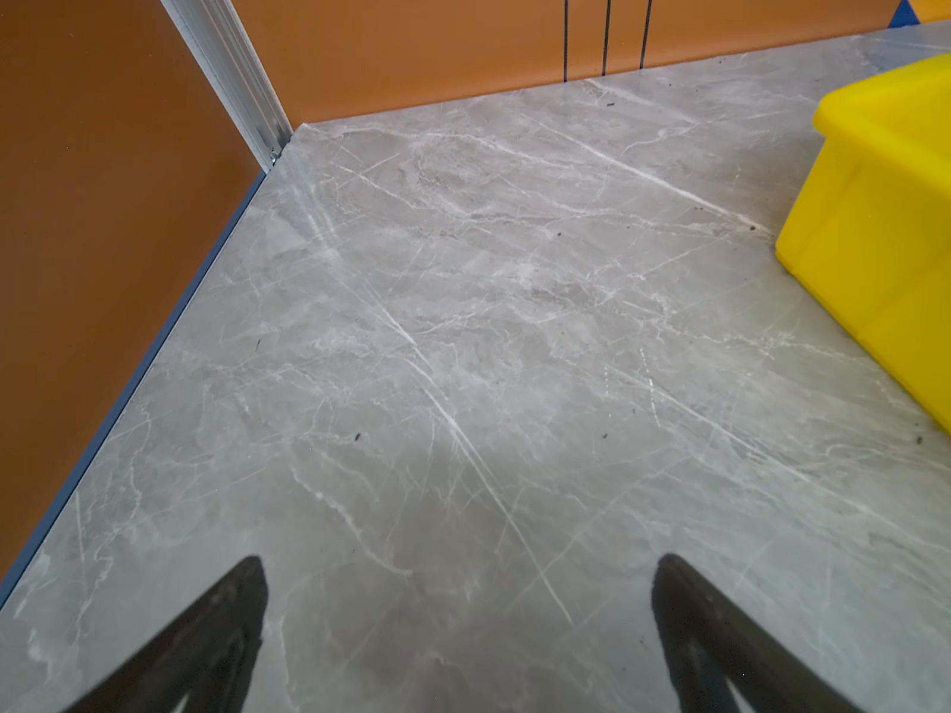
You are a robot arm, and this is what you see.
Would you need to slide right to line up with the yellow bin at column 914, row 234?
Yes.
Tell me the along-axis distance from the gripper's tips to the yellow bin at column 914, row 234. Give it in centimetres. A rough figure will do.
9 cm.
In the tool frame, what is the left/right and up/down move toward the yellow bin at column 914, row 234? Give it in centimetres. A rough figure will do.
Right: 17 cm; up: 6 cm.
